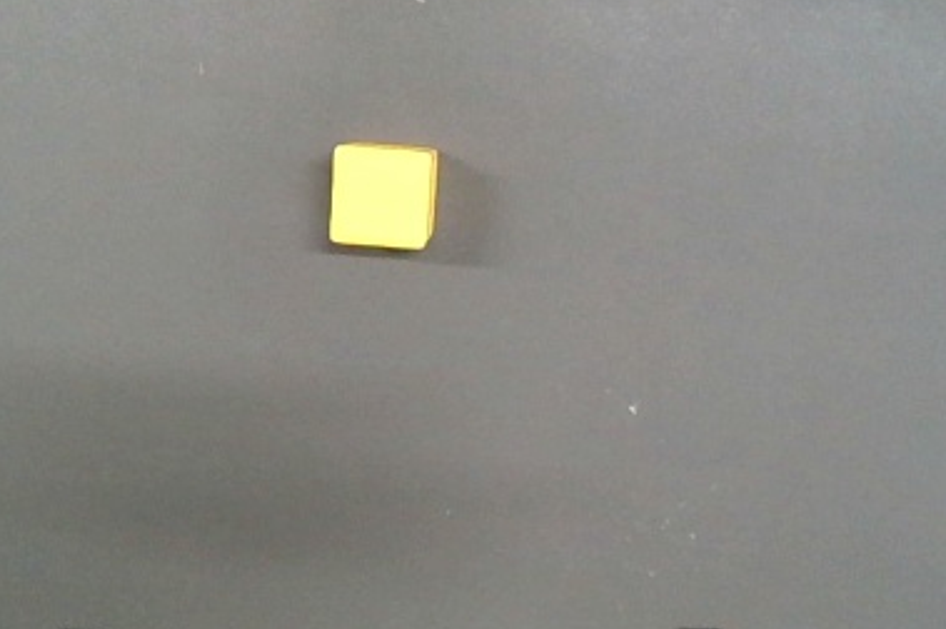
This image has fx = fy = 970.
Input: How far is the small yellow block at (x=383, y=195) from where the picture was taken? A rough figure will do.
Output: Roughly 492mm.
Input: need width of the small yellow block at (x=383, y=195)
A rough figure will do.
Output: Roughly 52mm.
